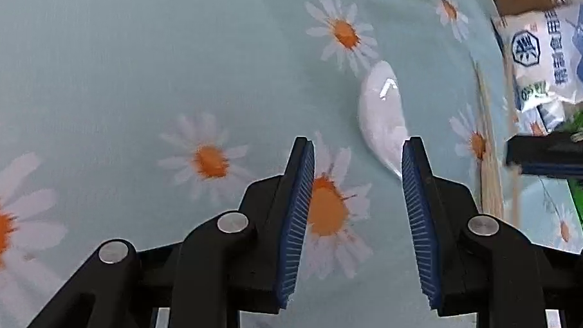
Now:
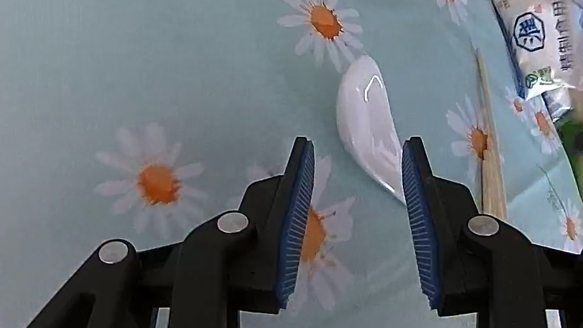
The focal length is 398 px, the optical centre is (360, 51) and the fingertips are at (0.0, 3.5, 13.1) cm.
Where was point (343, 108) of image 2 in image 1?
[363, 106]
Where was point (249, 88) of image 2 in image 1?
[283, 87]
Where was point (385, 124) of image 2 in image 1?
[399, 123]
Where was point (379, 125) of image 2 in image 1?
[393, 123]
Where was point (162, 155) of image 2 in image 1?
[213, 138]
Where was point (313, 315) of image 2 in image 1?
[338, 281]
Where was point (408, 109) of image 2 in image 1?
[417, 112]
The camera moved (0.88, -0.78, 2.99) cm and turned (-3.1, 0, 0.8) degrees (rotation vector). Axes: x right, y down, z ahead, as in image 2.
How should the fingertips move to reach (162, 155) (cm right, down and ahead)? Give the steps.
In image 1: (213, 138)
Lens distortion: too large to triangulate
Depth by eye ≈ 11.5 cm
Right of the camera ≈ -6.4 cm
Down from the camera ≈ 3.4 cm
From the fingertips = (right, down, depth) − fingertips = (-6.4, 3.4, 11.5) − (0.0, 3.5, 13.1) = (-6.4, -0.1, -1.6) cm
If I closed now, would that point be between the fingertips? no
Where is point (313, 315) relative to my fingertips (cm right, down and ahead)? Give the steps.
In image 1: (338, 281)
Lens distortion: too large to triangulate
Depth by eye ≈ 12.1 cm
Right of the camera ≈ -1.7 cm
Down from the camera ≈ 9.6 cm
From the fingertips = (right, down, depth) − fingertips = (-1.7, 9.6, 12.1) − (0.0, 3.5, 13.1) = (-1.7, 6.1, -1.0) cm
If I closed now, would that point be between the fingertips? no
